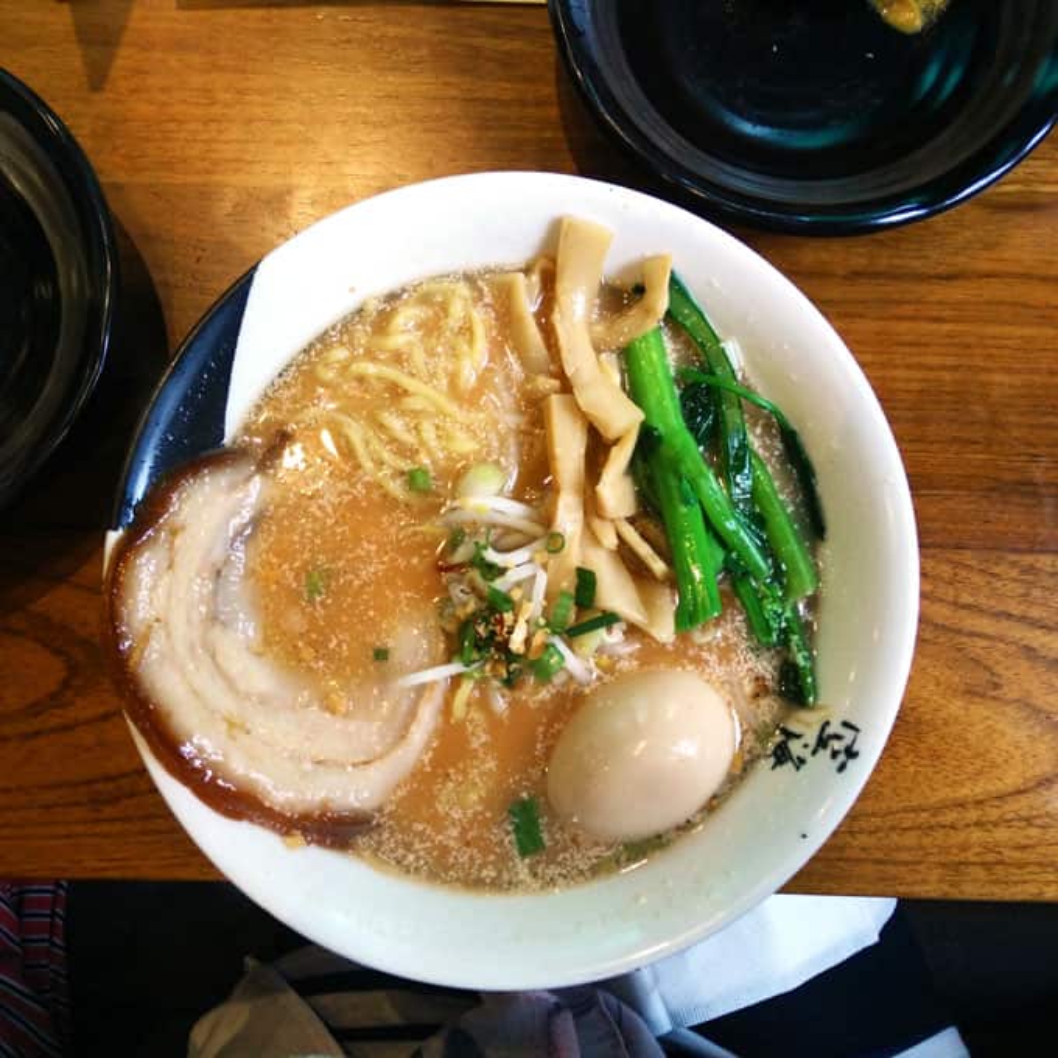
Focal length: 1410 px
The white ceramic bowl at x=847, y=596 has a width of 208 millimetres.
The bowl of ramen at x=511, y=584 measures 217 millimetres across.
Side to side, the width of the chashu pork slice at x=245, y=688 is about 81 millimetres.
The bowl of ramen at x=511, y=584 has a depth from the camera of 382 millimetres.
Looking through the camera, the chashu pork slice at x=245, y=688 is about 379 millimetres away.
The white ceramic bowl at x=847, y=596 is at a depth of 376 millimetres.
